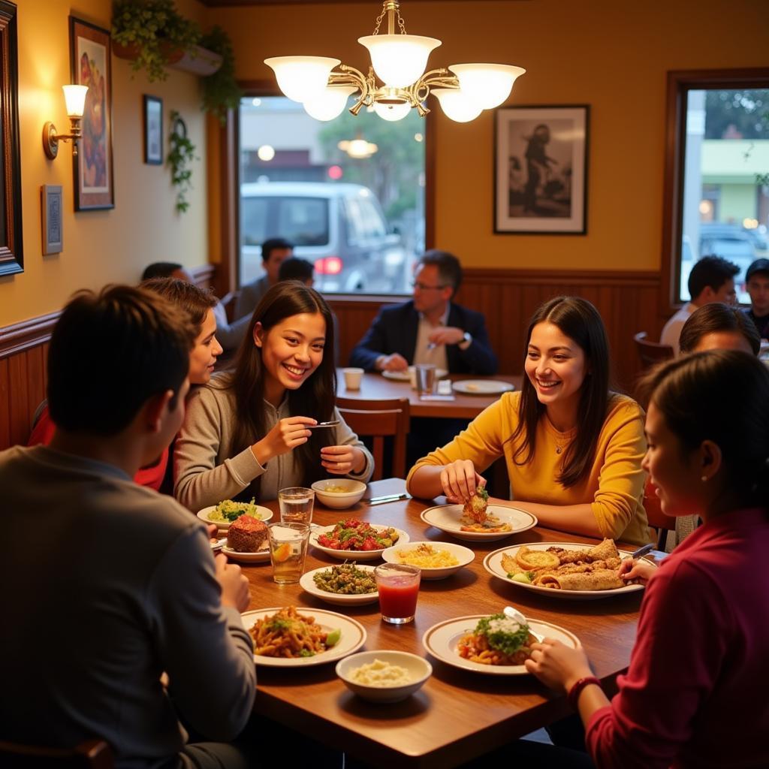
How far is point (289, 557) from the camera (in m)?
2.049
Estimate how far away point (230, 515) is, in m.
2.422
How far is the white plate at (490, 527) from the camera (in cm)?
244.5
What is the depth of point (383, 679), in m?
1.608
